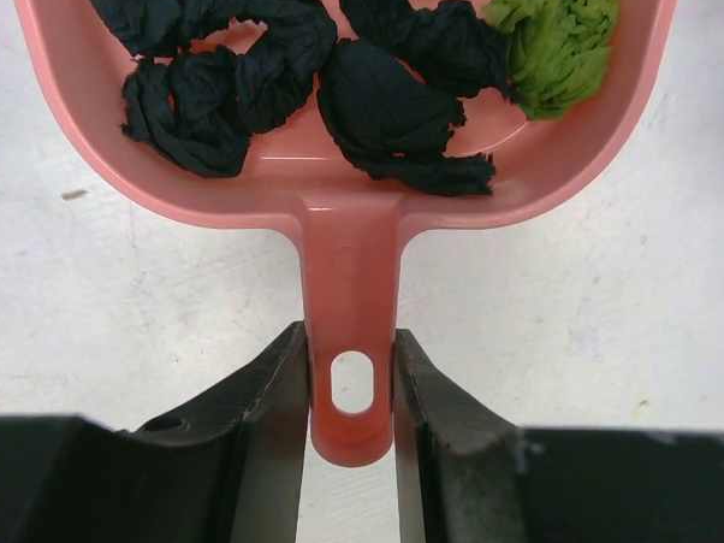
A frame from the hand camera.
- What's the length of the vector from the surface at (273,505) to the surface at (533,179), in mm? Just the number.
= 100
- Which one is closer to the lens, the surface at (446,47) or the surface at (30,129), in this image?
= surface at (446,47)
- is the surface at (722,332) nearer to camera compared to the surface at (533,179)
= No.
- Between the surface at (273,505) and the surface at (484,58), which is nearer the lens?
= surface at (273,505)
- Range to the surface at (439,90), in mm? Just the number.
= 124
